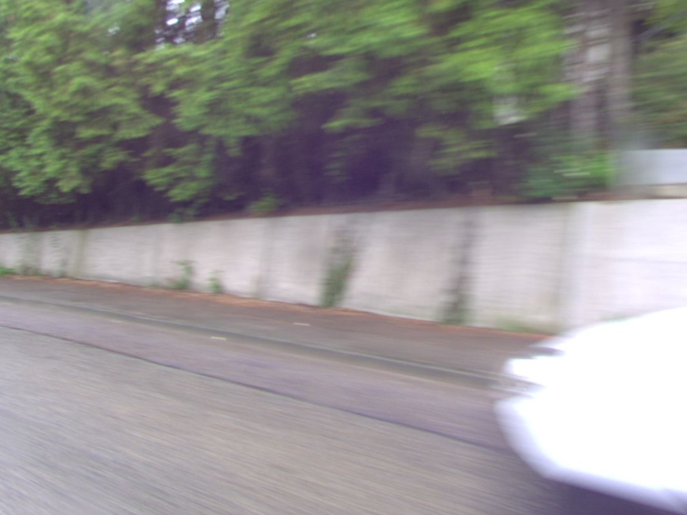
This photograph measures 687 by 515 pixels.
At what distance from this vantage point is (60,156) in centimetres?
1325

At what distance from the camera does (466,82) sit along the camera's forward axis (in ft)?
21.8

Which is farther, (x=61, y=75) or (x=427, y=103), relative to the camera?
(x=61, y=75)

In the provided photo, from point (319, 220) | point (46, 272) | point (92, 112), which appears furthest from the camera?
point (46, 272)

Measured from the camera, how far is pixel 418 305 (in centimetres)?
880

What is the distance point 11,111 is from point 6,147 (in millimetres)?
750

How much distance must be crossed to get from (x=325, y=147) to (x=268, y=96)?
7.93 feet

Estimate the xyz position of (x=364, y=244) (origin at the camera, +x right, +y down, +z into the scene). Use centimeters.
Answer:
(30, -18, 957)

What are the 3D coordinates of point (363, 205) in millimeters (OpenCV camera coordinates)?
(304, -730, 9875)

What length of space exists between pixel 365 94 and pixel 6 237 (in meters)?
11.9

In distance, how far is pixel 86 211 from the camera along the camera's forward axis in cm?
1537

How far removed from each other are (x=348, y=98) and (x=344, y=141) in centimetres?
123

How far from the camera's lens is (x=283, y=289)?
1068 cm

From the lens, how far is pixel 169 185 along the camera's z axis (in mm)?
11773

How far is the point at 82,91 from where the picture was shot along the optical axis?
10671mm

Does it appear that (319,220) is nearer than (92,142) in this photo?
Yes

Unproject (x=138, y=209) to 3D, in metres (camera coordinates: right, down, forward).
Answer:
(-4.09, -0.94, 13.96)

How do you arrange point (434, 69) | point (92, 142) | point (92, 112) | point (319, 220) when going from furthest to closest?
1. point (92, 142)
2. point (92, 112)
3. point (319, 220)
4. point (434, 69)

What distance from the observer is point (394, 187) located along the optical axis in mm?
9835

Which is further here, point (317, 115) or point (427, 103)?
point (317, 115)

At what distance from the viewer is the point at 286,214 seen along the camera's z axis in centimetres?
1101

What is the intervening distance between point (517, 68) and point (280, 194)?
217 inches

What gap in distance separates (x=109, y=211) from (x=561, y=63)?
11.8m
